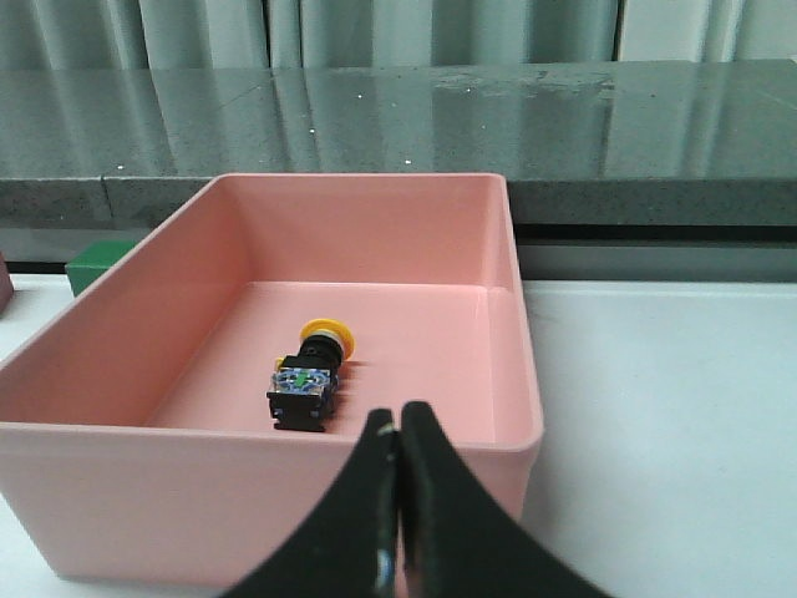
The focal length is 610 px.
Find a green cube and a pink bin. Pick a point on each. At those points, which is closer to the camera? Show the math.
Green cube: at (101, 254), depth ≈ 51.2 cm
Pink bin: at (147, 467), depth ≈ 24.5 cm
Compare the depths: 24.5 < 51.2
Answer: pink bin
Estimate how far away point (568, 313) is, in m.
0.498
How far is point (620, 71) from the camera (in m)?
0.937
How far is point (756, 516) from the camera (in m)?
0.316
